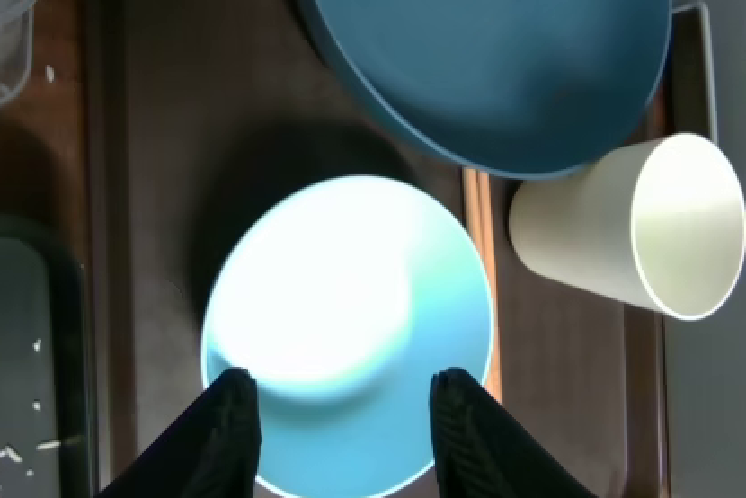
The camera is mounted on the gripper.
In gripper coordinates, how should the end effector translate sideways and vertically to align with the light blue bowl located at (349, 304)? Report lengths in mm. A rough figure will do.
right 4 / down 87
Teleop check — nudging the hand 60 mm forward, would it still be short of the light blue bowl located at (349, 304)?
yes
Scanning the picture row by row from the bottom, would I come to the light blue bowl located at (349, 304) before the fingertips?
no
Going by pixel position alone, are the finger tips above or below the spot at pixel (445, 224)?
below
